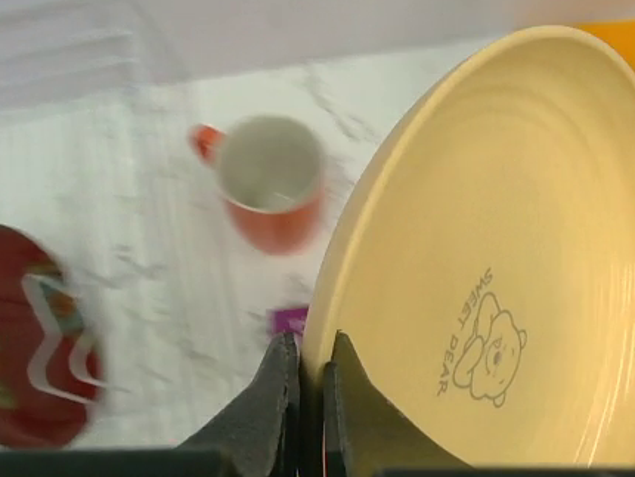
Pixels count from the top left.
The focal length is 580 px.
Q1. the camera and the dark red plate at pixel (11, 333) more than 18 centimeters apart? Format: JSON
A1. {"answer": true}

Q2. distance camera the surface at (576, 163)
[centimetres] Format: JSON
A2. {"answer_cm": 19.9}

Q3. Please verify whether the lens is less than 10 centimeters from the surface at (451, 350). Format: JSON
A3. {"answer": false}

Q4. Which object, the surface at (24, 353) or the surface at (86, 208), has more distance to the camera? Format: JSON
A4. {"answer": "surface at (86, 208)"}

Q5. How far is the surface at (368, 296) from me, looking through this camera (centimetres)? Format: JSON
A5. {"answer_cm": 15.0}

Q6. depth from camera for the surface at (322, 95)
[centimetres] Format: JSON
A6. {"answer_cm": 56.4}

